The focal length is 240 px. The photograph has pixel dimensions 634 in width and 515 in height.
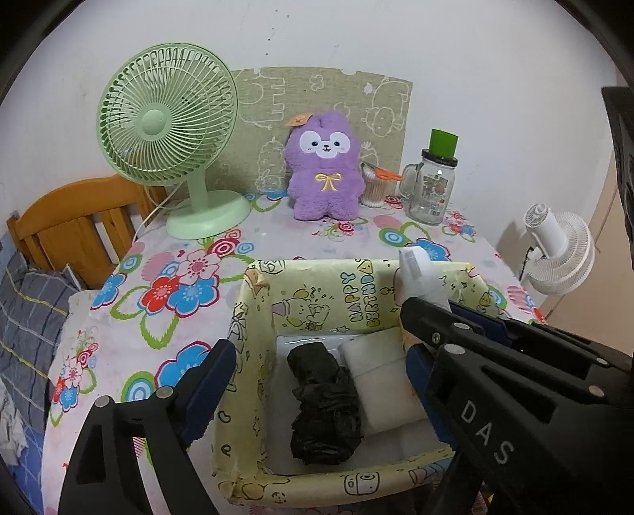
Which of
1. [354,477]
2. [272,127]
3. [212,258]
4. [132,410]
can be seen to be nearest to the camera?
[132,410]

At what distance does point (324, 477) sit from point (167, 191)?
2.031ft

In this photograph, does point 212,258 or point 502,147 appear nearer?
point 212,258

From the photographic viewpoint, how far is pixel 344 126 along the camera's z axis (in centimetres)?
40.1

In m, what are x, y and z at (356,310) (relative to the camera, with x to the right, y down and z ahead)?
(0.031, 0.029, 0.207)

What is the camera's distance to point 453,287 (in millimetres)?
202

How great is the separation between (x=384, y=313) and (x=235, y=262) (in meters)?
0.22

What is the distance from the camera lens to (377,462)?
14.7cm

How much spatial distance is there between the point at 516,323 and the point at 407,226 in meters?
0.35

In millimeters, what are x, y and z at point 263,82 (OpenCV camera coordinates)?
(-110, -384, 357)

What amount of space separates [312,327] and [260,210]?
308 mm

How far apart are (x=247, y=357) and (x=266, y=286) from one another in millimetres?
63

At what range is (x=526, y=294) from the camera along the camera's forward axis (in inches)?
12.06

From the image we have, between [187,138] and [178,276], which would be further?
[178,276]

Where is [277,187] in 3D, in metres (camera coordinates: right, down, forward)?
(-0.094, -0.202, 0.518)

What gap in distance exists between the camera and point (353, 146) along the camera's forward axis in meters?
0.40

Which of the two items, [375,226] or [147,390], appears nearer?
[147,390]

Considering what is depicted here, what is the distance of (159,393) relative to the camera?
6.6 cm

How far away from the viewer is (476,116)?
404mm

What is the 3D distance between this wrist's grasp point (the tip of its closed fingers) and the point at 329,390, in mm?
57

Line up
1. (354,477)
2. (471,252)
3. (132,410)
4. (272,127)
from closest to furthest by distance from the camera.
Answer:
(132,410)
(354,477)
(471,252)
(272,127)

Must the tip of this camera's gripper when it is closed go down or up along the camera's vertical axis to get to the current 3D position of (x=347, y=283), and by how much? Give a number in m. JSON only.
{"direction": "up", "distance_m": 0.030}

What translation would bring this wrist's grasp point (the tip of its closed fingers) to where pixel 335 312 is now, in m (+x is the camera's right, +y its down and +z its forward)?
(0.014, -0.004, 0.076)

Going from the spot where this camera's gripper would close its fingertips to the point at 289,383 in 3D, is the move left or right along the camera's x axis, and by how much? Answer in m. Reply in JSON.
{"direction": "left", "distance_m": 0.026}

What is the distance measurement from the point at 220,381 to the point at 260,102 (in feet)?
1.64

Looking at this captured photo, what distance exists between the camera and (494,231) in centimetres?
63.4

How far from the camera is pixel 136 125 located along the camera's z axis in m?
0.20
